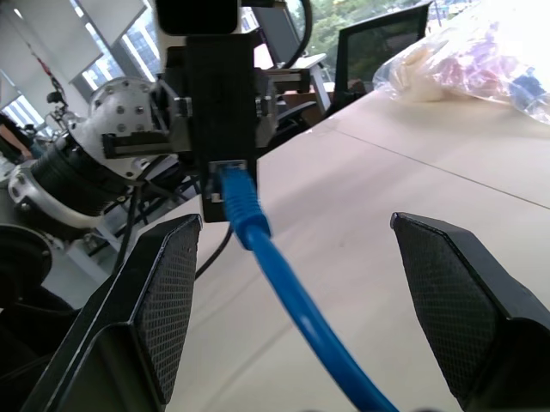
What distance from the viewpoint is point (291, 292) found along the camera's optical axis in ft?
0.24

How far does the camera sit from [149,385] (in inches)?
2.53

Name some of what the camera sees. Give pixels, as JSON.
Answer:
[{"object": "blue Ethernet cable", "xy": [257, 250]}]

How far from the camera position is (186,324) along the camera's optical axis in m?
0.08

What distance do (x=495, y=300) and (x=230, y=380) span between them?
0.754 ft

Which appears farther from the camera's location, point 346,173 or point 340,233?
point 346,173

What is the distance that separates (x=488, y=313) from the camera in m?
0.06

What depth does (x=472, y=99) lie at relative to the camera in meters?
0.43

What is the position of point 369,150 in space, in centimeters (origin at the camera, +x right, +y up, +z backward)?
(13.4, 7.3, -45.8)

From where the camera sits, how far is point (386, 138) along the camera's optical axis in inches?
18.11

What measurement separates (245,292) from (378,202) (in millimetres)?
163

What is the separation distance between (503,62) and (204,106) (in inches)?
15.68

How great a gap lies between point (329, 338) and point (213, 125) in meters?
0.10

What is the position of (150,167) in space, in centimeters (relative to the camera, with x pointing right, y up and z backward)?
(-9.0, 2.8, -25.6)

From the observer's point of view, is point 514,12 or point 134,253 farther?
point 514,12

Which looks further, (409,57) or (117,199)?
(409,57)

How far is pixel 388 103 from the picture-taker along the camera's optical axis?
1.810 feet

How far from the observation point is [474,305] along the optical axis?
0.06m
